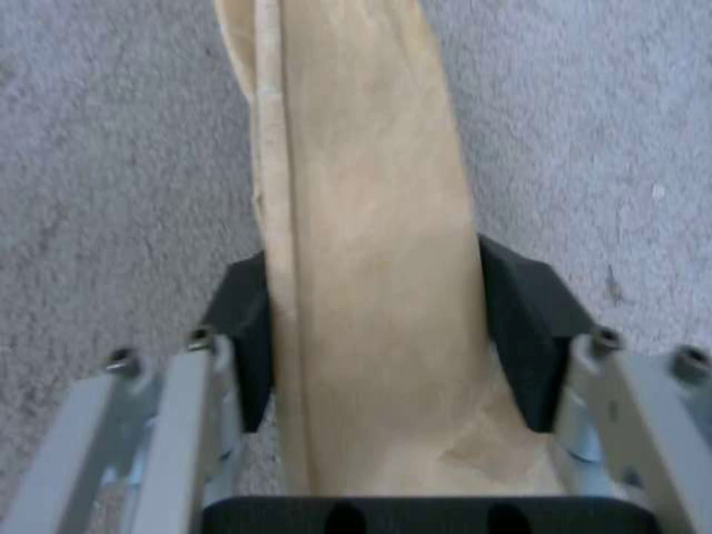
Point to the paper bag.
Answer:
[371, 223]

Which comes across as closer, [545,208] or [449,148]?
[449,148]

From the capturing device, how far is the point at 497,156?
16.3 cm

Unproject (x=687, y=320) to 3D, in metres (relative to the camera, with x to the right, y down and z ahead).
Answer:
(0.157, 0.020, 0.171)

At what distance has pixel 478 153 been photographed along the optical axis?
162mm

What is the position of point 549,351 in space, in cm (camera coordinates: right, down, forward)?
(4.7, 1.6, 8.9)

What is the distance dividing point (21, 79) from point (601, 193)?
24.8 centimetres

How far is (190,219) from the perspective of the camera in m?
0.144

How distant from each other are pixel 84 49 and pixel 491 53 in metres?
0.172

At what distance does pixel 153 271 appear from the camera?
0.464 feet

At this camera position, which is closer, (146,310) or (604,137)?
(146,310)

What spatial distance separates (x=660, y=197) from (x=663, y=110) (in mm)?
33

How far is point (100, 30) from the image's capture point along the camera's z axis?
5.65 inches

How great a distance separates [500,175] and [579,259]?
47mm

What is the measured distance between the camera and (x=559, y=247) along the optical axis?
16.4 centimetres

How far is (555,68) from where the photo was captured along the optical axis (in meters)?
0.169

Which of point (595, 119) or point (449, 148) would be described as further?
point (595, 119)

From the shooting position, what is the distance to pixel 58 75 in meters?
0.141
